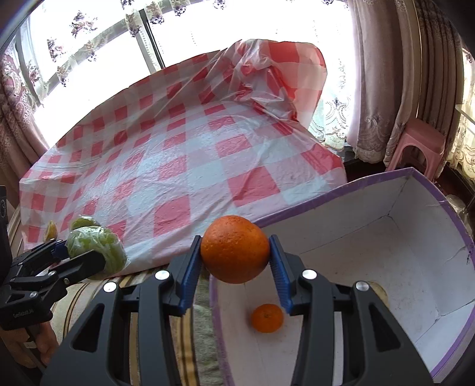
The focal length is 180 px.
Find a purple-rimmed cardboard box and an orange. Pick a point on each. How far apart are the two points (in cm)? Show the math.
Purple-rimmed cardboard box: pixel (389, 229), depth ≈ 23.6 cm
Orange: pixel (234, 246), depth ≈ 9.6 cm
Difference across the image ≈ 27.5 cm
Depth difference = 23.6 - 9.6 = 14.0 cm
Distance = √(difference across the image² + depth difference²) = √(27.5² + 14.0²) = 30.9 cm
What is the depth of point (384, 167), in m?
0.899
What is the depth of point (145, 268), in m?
0.194
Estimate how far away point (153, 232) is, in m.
0.223
